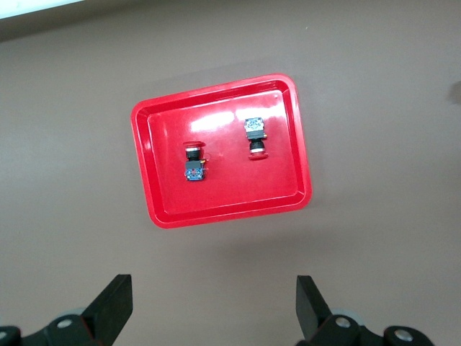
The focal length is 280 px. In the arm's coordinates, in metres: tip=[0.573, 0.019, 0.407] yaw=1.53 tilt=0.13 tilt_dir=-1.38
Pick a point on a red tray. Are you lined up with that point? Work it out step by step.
Red tray: pixel (239, 187)
Where the gripper would land: (253, 182)
Gap right in the picture ≈ -0.028 m
Gap up in the picture ≈ -0.010 m
Picture right, in the arm's axes = (cos(yaw), sin(yaw)) = (cos(1.53), sin(1.53)) = (0.041, 0.999)
Picture up, in the arm's axes = (-sin(yaw), cos(yaw)) = (-0.999, 0.041)
Move = gap right × picture right + gap up × picture up = -0.028 × (0.041, 0.999) + (-0.010) × (-0.999, 0.041) = (0.009, -0.028) m
Target = tip + move = (0.573, 0.019) + (0.009, -0.028) = (0.582, -0.009) m
Distance to move = √(0.009² + (-0.028)²) = 0.029 m
Lined up (within 0.02 m)? 0.029 ≥ 0.02, so no
